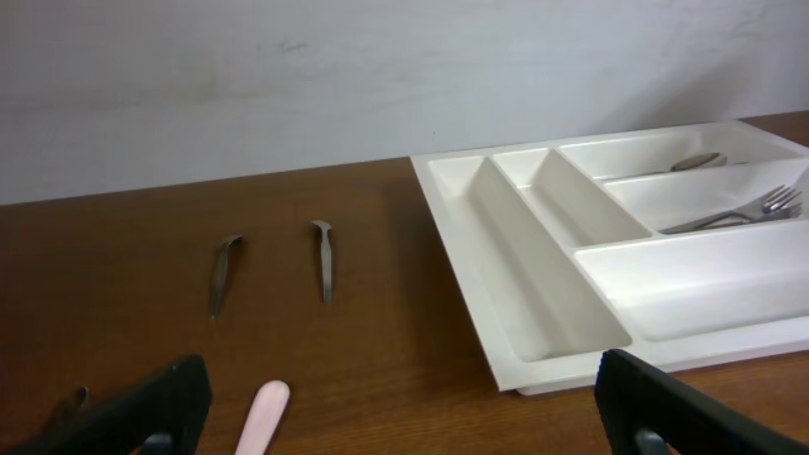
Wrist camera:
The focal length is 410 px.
### In the wrist camera image, what side-to-side and up-down translation aligns the tool tip with the pink handle, in m? Digits only. Count right and up as positive.
(-0.091, -0.154)

### Does the tray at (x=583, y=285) lie left or right of the jaws?
right

### Quick check: fingertips to the tray, along the approach axis, how far, in m? Digits only.
0.180

